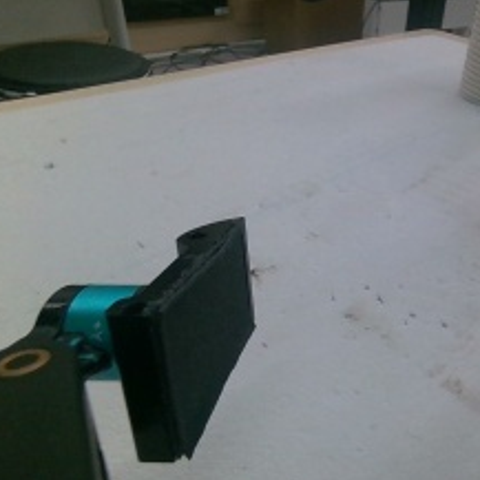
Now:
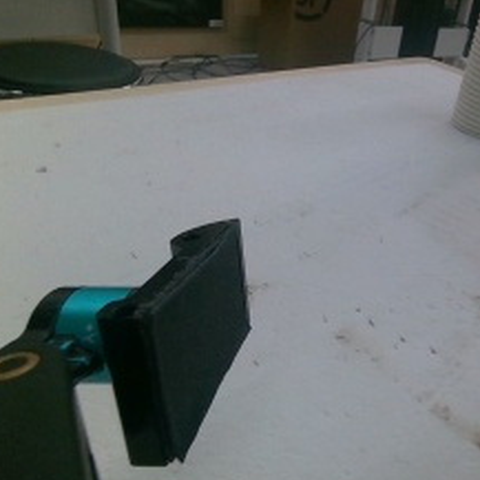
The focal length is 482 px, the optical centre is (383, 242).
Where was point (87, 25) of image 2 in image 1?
[95, 22]
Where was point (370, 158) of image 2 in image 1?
[376, 134]
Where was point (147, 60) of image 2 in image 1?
[156, 54]
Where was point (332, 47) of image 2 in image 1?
[340, 26]
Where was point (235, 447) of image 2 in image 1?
[246, 429]
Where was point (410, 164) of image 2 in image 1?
[417, 138]
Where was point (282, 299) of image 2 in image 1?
[289, 281]
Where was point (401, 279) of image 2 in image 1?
[410, 255]
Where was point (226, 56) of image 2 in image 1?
[234, 43]
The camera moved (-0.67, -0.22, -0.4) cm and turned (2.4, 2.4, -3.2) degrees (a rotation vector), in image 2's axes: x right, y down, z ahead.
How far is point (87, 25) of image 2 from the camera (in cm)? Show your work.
Same point in image 1: (95, 22)
Lens distortion: small
With the camera's turn undone = (95, 22) rotated by (-2.4, -2.4, 3.2) degrees = (85, 24)
Disparity in x = 85 - 87 = -2 px, too small to triangulate
Depth: about 169.0 cm
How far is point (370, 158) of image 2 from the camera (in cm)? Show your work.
Same point in image 1: (376, 134)
Lens distortion: small
With the camera's turn undone = (376, 134) rotated by (-2.4, -2.4, 3.2) degrees = (361, 154)
Disparity in x = 361 - 370 = -9 px, too small to triangulate
Depth: about 36.8 cm
